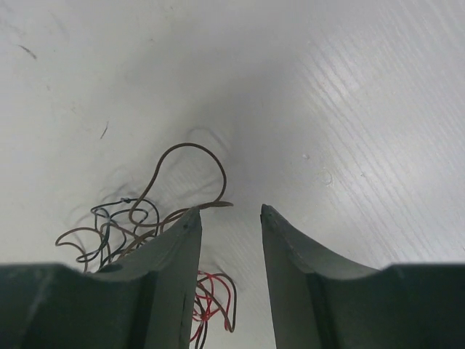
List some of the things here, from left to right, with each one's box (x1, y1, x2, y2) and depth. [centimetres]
1. black string: [76, 198, 160, 269]; 21.1 cm
2. red string: [190, 270, 232, 342]; 21.8 cm

